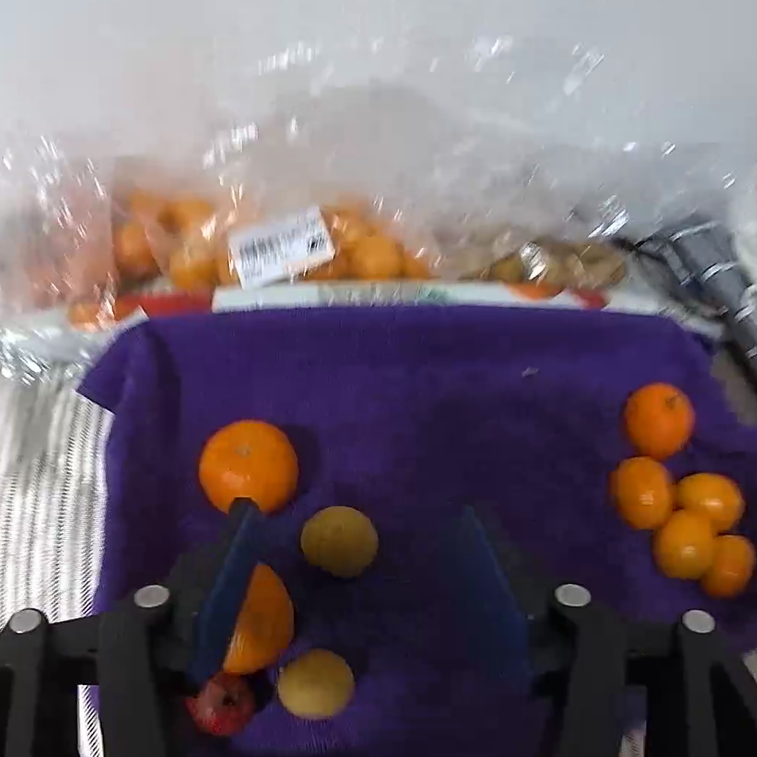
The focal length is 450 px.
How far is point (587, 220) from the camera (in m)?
0.26
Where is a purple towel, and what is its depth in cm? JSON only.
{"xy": [443, 398], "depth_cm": 22.7}
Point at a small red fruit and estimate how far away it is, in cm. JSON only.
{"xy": [221, 704], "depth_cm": 11.8}
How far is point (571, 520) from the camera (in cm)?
19.3
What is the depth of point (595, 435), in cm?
22.4
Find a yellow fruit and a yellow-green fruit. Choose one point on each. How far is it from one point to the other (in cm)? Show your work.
Yellow fruit: pixel (316, 684), depth ≈ 12.6 cm
Yellow-green fruit: pixel (338, 541), depth ≈ 15.7 cm
Difference across the image ≈ 4.3 cm
Depth difference = 15.7 - 12.6 = 3.1 cm
Total distance = sqrt(difference across the image^2 + depth difference^2) = sqrt(4.3^2 + 3.1^2) = 5.3 cm
